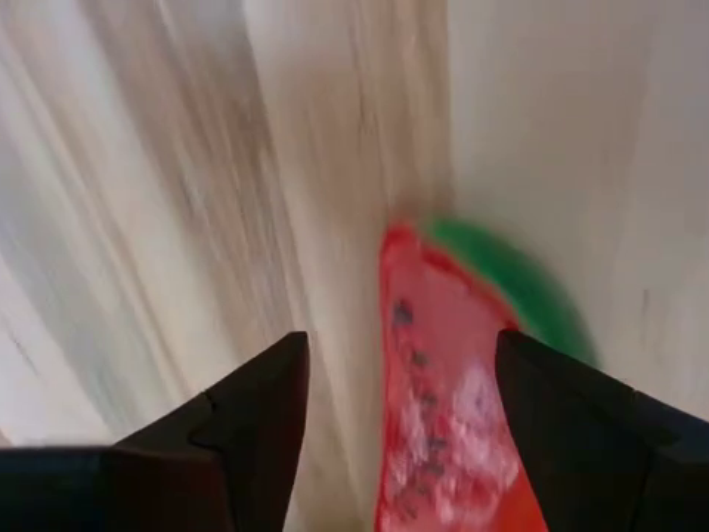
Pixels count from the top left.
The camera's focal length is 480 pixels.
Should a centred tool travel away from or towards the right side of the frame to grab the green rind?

Towards

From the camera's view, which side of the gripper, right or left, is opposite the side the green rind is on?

Left

